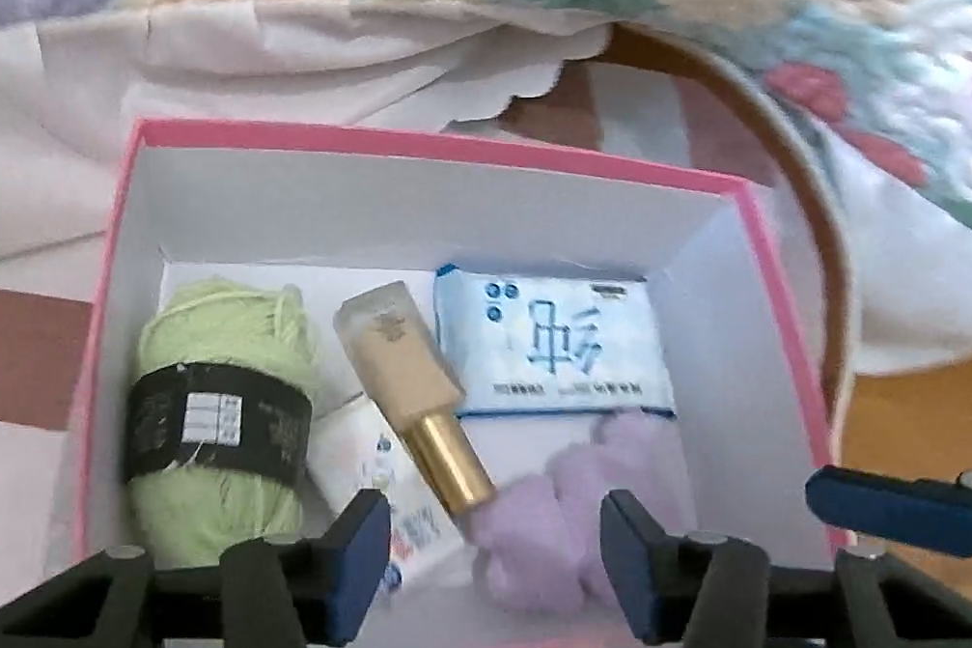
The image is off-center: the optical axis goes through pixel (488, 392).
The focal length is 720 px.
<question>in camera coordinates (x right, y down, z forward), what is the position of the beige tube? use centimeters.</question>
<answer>(-4.2, 0.6, 32.0)</answer>
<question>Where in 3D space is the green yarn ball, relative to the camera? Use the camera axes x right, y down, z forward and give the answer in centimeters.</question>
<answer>(-10.1, 6.0, 22.9)</answer>
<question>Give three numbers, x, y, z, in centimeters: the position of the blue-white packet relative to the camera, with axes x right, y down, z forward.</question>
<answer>(2.0, 0.5, 35.9)</answer>
